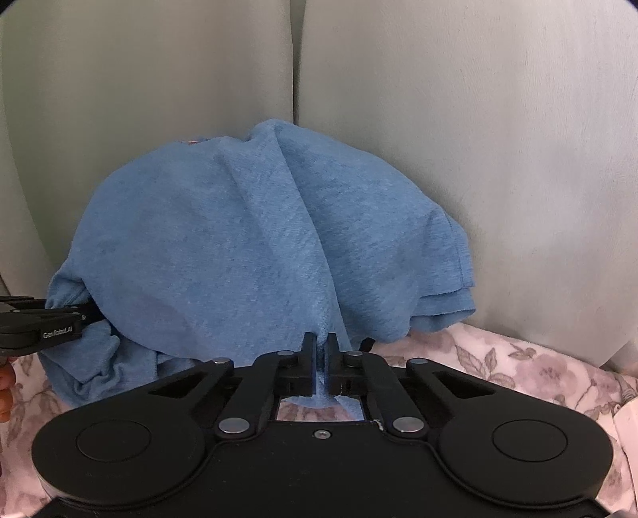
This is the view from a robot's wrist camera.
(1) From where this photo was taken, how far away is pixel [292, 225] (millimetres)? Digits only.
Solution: 156
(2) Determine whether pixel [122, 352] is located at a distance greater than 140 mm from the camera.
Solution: Yes
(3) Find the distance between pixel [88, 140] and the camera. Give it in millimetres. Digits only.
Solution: 255
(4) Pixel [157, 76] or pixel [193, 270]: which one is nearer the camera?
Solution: pixel [193, 270]
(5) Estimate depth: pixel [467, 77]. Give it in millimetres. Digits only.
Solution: 171
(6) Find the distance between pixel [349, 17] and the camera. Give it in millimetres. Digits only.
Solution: 192
